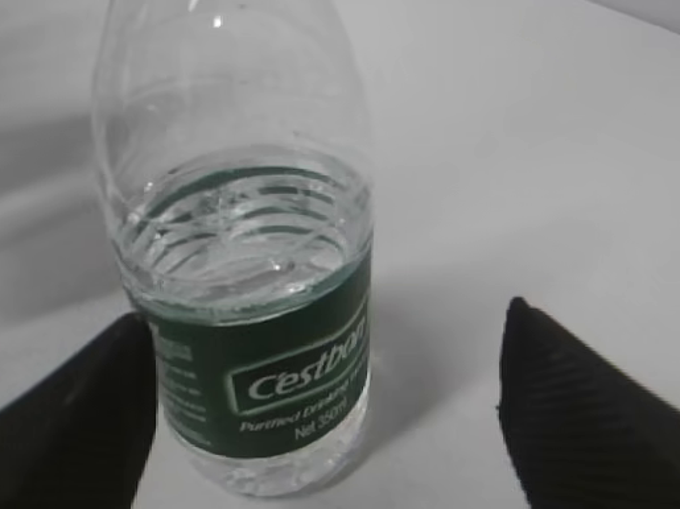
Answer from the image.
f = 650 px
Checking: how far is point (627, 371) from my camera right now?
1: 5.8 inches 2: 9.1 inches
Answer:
2
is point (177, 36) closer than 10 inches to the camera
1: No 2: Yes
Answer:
1
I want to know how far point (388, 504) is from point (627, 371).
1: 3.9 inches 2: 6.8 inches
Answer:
1
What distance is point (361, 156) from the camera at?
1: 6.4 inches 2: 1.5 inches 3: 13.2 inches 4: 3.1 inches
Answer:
3
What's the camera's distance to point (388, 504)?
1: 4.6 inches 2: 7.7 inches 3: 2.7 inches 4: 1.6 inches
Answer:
2
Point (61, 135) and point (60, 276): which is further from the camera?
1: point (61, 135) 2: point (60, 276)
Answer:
1
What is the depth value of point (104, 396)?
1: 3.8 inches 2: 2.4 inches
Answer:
1
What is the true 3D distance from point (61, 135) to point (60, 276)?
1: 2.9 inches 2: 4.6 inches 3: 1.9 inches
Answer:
2
